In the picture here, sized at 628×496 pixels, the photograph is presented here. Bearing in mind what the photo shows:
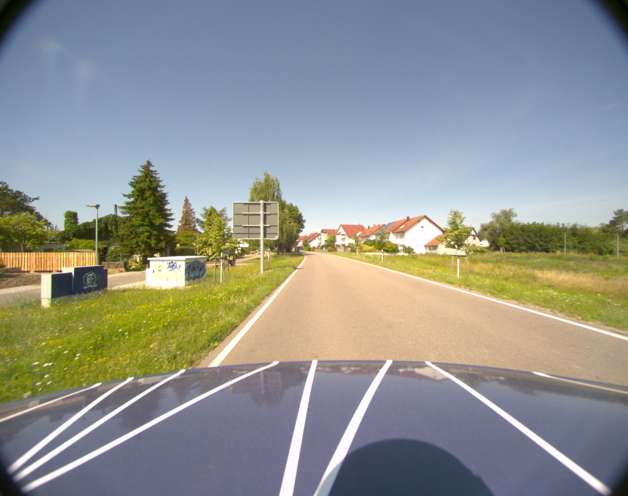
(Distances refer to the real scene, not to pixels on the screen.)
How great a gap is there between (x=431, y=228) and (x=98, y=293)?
64.9 m

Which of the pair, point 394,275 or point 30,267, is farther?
point 30,267

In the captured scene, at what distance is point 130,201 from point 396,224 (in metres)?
63.4

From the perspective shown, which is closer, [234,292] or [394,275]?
[234,292]

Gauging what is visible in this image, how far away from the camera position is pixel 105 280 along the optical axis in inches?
450

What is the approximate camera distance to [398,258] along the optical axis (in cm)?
4623

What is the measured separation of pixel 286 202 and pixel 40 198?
148 ft

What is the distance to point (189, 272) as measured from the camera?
14827mm

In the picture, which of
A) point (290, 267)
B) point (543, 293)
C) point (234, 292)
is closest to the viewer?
point (234, 292)

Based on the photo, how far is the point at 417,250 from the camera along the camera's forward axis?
5901 cm

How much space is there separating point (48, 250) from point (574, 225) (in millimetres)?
102934

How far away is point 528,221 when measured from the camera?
230 feet

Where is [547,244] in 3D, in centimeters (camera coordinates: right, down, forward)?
(5940, -142, 5647)

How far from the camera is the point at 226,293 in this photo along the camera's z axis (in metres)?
7.97

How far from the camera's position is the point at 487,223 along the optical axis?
74.1 meters

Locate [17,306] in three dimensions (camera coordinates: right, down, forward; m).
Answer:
(-12.41, 2.35, 9.18)

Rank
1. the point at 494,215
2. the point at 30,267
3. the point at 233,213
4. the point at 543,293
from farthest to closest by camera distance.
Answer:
the point at 494,215 → the point at 30,267 → the point at 543,293 → the point at 233,213

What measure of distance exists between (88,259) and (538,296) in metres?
40.9

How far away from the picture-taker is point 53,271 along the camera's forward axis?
22.3 meters

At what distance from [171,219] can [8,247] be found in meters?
14.7

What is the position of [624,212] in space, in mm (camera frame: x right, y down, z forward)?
(104688, -12781, 74572)

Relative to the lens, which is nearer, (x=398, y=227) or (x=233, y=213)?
(x=233, y=213)

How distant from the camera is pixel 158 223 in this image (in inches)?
1057
